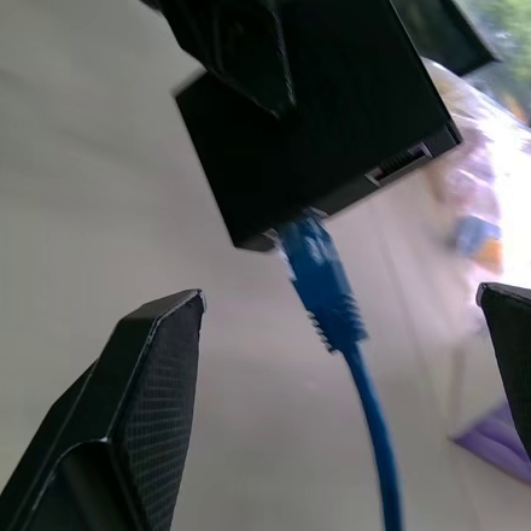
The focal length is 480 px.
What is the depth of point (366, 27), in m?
0.120
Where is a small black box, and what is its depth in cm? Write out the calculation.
Position in the image: (369, 120)
Edges: (202, 163), (414, 48)
Span in the image = sqrt((414 - 202)^2 + (163 - 48)^2) = 241 px
Actual span ≈ 6.6 cm
Depth = focal length * actual span / span in the image = 480 * 6.6 / 241 = 13.1 cm
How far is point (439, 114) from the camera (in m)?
0.114
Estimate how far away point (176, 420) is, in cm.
8.0
